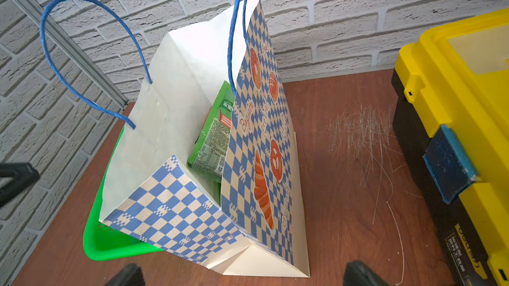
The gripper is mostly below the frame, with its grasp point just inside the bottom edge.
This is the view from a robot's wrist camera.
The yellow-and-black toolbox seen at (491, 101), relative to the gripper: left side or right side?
right
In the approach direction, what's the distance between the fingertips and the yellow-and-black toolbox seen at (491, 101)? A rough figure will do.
approx. 14cm
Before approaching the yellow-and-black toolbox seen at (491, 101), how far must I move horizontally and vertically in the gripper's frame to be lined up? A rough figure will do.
23cm to the right / 4cm up
